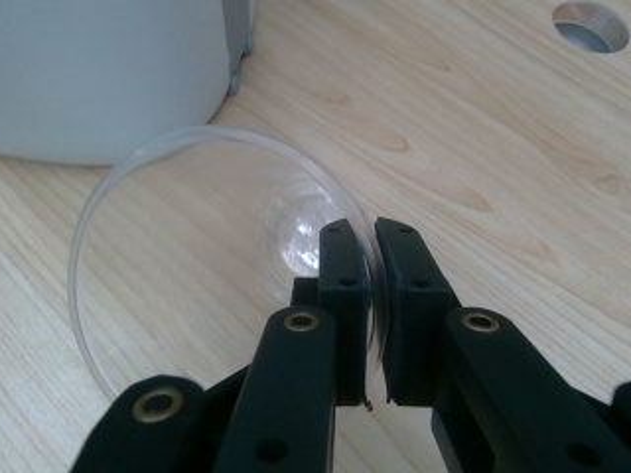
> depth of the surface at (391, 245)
Estimated at 9.5 centimeters.
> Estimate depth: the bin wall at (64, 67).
15.9 centimeters or so.
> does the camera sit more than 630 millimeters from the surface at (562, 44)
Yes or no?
No.
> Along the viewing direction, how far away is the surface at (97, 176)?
Approximately 20.1 centimeters.
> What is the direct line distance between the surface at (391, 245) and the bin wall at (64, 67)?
My estimate is 14.2 centimeters.
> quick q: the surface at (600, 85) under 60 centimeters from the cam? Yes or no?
Yes.
